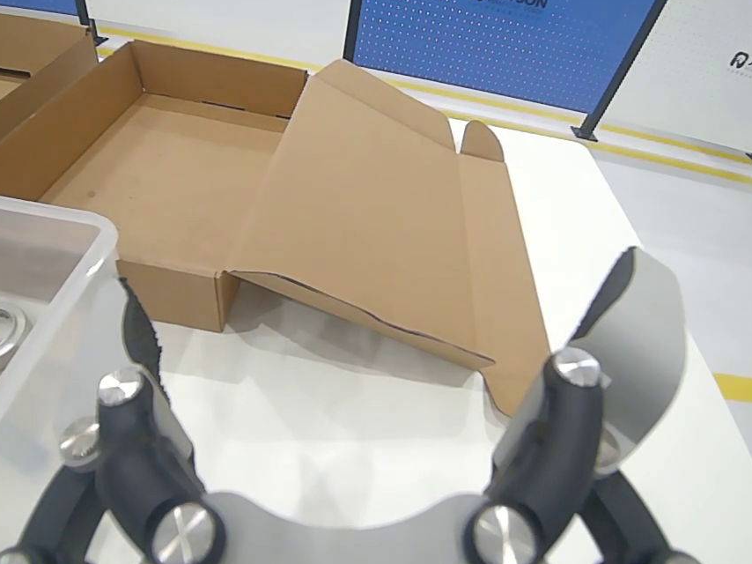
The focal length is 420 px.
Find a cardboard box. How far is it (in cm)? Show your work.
Position in the image: (351, 209)
Edge pixels: (17, 129), (528, 264)
Apparent size = sqrt((528 - 17)^2 + (264 - 129)^2) = 529 px
Real size ≈ 48.0 cm
Distance from the camera = focal length * real size / apparent size = 420 * 48.0 / 529 = 38.1 cm
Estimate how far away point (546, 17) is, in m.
2.108
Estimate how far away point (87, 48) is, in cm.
47.5
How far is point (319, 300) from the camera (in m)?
0.272
